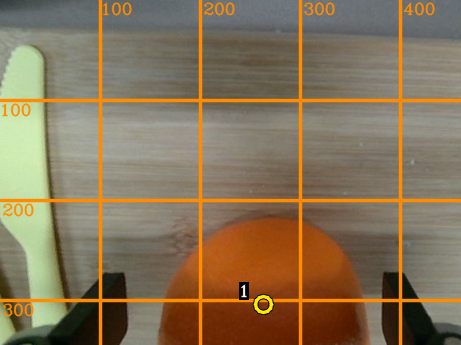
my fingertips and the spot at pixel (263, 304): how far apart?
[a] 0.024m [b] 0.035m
[b] 0.035m
